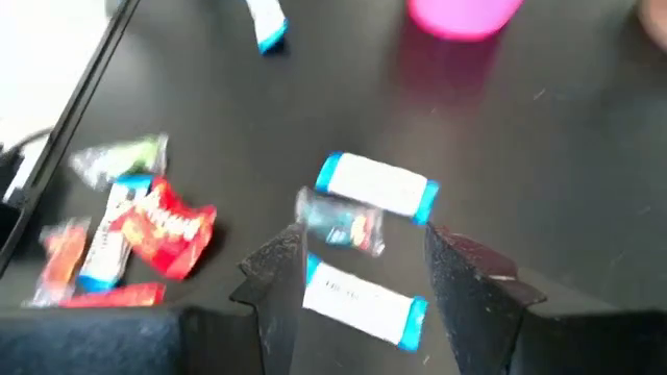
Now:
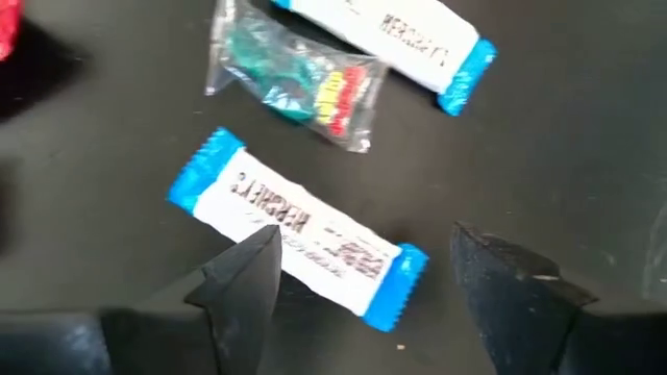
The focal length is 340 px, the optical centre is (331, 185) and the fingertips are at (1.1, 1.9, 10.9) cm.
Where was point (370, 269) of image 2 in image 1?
[398, 314]
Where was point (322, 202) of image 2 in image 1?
[366, 282]
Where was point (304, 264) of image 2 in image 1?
[364, 318]
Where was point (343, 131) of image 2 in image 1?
[368, 245]
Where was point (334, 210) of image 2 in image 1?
[372, 285]
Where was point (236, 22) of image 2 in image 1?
[308, 202]
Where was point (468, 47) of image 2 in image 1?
[422, 188]
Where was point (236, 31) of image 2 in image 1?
[308, 207]
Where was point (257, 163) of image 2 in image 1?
[331, 269]
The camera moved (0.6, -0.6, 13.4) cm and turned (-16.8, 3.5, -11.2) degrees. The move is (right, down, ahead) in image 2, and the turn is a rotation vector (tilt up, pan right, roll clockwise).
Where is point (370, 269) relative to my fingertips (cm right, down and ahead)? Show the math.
Same point in image 1: (398, 314)
Lens distortion: small
Corrected for the turn = (398, 314) rotated by (16.8, -3.5, 11.2) degrees = (358, 216)
Disparity in y = 216 - 269 = -53 px
Pixels from centre = 216 - 185 = 31 px
Depth = (focal length · move down - pixels from centre · move ahead) / disparity = (340 · (-0.6) - 31 · 13.4) / (-53) = (-204 - 415.4) / (-53) = -619.4 / (-53) = 11.7 cm
Right of the camera = (x - centre x) · depth / focal length = (370 - 331) · 11.7 / 340 = 1.3 cm
Down from the camera = (y - centre y) · depth / focal length = (269 - 185) · 11.7 / 340 = 2.9 cm
Offset = (right, down, depth) - fingertips = (1.3, 2.9, 11.7) - (1.1, 1.9, 10.9) = (0.2, 1.0, 0.8) cm
If I closed now, would that point be between the fingertips? maybe
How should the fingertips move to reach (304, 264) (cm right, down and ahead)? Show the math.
Same point in image 1: (364, 318)
Lens distortion: small
Corrected for the turn = (364, 318) rotated by (16.8, -3.5, 11.2) degrees = (326, 214)
Disparity in y = 214 - 264 = -50 px
Pixels from centre = 214 - 185 = 29 px
Depth = (focal length · move down - pixels from centre · move ahead) / disparity = (340 · (-0.6) - 29 · 13.4) / (-50) = (-204 - 388.6) / (-50) = -592.6 / (-50) = 11.9 cm
Right of the camera = (x - centre x) · depth / focal length = (304 - 331) · 11.9 / 340 = -0.9 cm
Down from the camera = (y - centre y) · depth / focal length = (264 - 185) · 11.9 / 340 = 2.8 cm
Offset = (right, down, depth) - fingertips = (-0.9, 2.8, 11.9) - (1.1, 1.9, 10.9) = (-2.0, 0.9, 1.0) cm
If I closed now, would that point be between the fingertips? maybe
